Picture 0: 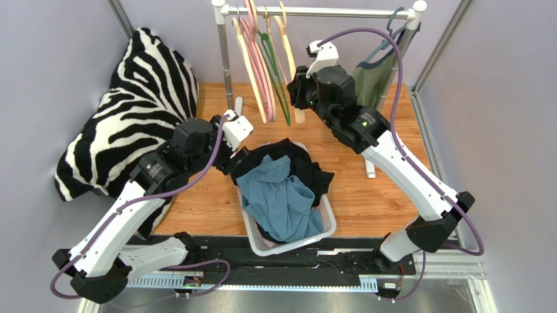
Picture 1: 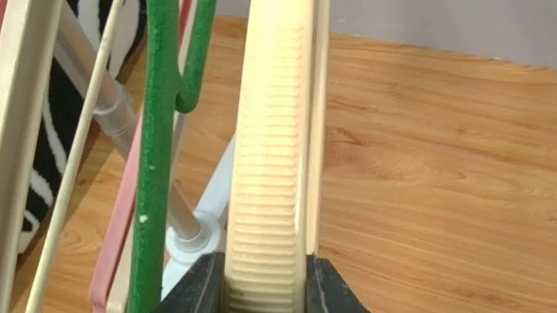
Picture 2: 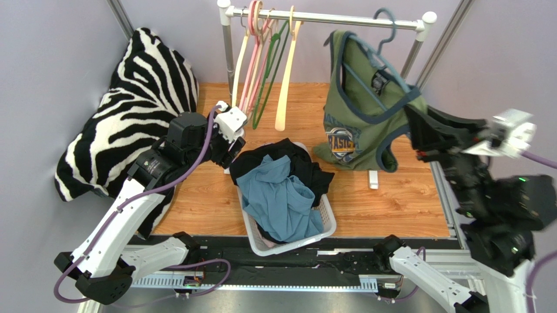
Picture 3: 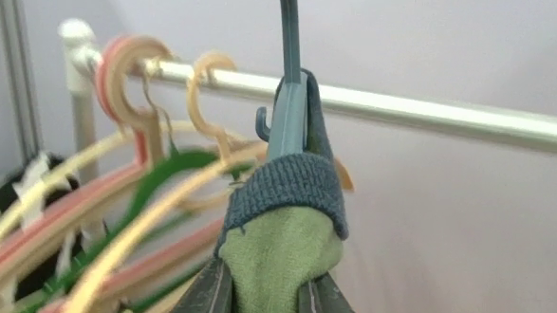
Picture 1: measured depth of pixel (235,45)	30in
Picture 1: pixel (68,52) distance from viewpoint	14in
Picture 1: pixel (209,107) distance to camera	28in
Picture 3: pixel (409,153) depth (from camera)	31in
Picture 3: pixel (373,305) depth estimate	35in
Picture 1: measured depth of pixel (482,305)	21in
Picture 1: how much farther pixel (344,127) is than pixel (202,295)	21in
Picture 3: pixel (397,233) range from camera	33in
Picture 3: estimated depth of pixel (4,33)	41in
